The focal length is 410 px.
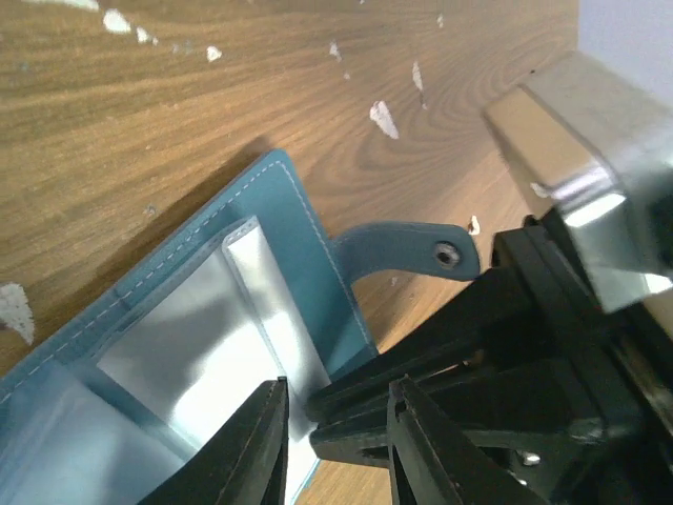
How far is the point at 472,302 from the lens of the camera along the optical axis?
128 millimetres

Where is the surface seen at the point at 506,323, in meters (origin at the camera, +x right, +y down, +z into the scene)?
(0.050, 0.020, 0.121)

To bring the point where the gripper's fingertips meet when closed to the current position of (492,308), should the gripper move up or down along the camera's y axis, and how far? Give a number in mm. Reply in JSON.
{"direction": "up", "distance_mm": 19}

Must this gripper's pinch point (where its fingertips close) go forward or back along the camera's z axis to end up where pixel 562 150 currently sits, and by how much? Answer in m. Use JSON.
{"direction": "back", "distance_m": 0.022}

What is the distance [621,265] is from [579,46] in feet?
1.645

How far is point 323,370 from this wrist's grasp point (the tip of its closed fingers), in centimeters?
4.6

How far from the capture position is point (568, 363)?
106mm

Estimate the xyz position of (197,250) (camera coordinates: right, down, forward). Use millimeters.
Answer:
(-33, -1, 98)

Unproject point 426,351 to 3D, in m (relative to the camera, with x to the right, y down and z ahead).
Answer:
(0.028, 0.029, 0.126)

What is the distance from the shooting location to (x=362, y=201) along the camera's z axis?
0.522ft

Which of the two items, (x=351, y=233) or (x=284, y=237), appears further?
(x=351, y=233)

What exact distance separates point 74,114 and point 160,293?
4.0 centimetres

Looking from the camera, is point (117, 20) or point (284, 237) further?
point (284, 237)

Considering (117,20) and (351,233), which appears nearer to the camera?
(117,20)

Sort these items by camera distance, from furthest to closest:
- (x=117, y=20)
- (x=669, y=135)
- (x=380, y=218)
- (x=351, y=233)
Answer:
(x=380, y=218), (x=351, y=233), (x=117, y=20), (x=669, y=135)

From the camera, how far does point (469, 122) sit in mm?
233

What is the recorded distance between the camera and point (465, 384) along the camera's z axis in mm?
115

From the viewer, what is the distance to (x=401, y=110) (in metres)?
0.174

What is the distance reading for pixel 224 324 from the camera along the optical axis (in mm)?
106

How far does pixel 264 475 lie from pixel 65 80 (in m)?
0.084

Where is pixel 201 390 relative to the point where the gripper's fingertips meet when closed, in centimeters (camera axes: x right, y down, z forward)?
(-3.4, -0.1, 0.8)

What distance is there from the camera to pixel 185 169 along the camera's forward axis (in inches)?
3.93

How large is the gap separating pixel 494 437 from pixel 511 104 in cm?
8.0

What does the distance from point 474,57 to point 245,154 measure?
176 millimetres

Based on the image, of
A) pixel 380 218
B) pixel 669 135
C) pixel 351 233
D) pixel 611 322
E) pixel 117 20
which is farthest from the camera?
pixel 380 218

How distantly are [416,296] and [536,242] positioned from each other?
0.259 ft

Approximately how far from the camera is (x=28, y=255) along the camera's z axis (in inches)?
3.01
